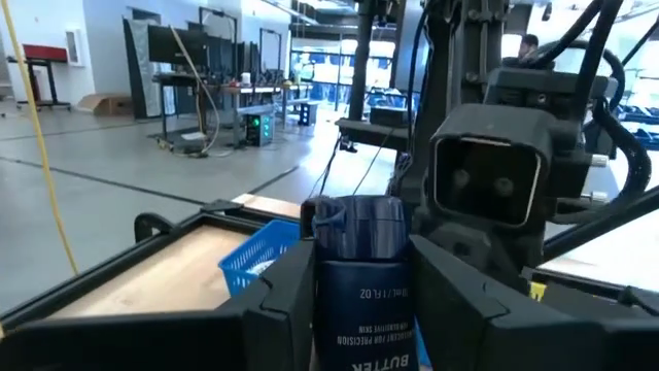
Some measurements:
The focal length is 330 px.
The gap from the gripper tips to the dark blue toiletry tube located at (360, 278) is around 1.9 cm.
